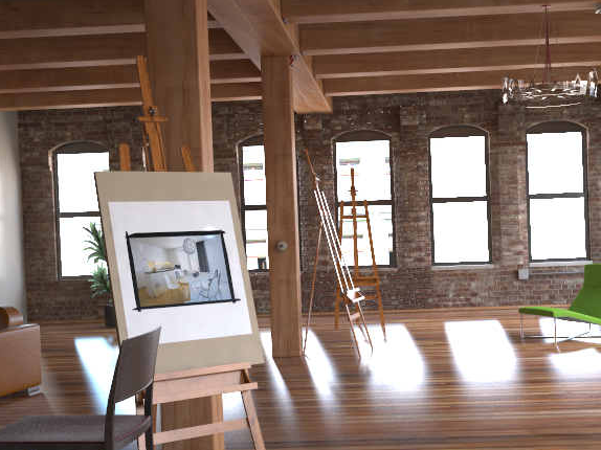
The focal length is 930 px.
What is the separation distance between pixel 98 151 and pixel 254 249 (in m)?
2.92

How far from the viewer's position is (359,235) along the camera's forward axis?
14414mm

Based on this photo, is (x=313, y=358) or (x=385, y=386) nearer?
(x=385, y=386)

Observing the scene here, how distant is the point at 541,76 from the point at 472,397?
2.68 metres

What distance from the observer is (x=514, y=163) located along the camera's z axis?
46.0 feet

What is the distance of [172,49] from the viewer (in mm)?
5142

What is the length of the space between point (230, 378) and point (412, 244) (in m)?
10.1

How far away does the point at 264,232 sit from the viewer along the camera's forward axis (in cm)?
1457

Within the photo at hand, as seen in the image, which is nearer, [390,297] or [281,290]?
[281,290]

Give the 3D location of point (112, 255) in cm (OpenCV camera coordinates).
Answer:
(-83, 14, 414)

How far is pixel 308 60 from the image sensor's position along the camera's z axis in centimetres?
1043

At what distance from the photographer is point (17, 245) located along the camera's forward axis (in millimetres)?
14569

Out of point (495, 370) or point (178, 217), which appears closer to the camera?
point (178, 217)

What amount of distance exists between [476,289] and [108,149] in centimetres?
611

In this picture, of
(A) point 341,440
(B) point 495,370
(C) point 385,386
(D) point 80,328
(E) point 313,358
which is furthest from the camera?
(D) point 80,328

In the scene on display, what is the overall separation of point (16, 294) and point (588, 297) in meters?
8.68

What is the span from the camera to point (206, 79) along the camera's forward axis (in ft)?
17.5

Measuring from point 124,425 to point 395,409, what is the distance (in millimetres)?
3953

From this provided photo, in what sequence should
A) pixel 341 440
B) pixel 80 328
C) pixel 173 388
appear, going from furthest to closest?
pixel 80 328 → pixel 341 440 → pixel 173 388

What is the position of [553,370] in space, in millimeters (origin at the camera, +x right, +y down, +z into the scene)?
(2160, 1248, 7799)

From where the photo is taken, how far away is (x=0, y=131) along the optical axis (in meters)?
14.2

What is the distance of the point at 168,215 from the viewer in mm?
4344

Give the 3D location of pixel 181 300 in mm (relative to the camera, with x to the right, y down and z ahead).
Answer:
(-539, 346, 4249)
